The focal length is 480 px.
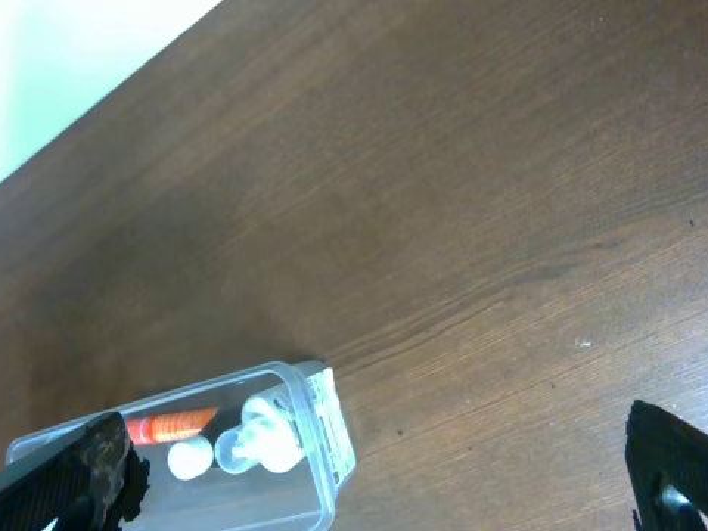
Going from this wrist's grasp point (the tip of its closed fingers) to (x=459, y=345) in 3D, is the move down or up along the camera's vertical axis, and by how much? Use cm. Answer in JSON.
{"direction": "down", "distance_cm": 3.7}

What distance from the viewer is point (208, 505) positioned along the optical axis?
1.639 feet

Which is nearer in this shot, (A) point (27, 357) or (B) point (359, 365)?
(B) point (359, 365)

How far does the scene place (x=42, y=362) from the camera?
58.3 cm

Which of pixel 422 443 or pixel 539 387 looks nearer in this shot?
pixel 539 387

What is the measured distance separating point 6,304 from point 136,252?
0.213 meters

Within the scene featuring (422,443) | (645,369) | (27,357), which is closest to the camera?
(645,369)

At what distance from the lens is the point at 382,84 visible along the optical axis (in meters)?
0.457

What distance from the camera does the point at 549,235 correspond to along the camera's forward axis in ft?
1.323

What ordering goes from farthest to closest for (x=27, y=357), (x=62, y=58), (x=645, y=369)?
(x=27, y=357) > (x=62, y=58) > (x=645, y=369)

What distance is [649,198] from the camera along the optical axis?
1.246 feet

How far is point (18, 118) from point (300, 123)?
1.098 feet

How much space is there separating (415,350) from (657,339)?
7.70 inches

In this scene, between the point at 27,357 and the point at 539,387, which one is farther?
the point at 27,357

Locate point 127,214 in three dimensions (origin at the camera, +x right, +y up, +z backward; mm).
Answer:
(-259, 58, -549)

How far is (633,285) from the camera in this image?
381 millimetres

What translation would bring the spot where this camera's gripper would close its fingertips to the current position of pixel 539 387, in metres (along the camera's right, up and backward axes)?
(0.156, -0.068, -0.306)

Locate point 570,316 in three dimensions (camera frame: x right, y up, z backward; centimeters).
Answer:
(18.0, -4.2, -39.6)

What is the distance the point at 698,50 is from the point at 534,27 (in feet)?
0.421

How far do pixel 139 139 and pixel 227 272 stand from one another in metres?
0.195

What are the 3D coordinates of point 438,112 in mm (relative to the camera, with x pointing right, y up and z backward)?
(78, 140, -439)

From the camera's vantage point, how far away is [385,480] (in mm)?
440

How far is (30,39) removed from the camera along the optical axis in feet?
1.520

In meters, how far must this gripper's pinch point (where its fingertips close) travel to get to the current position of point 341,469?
0.336

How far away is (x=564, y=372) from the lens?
1.297 feet

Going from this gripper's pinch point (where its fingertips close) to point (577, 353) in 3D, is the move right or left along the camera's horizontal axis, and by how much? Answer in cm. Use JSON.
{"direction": "right", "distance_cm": 18.4}

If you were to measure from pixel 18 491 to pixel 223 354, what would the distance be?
448 mm
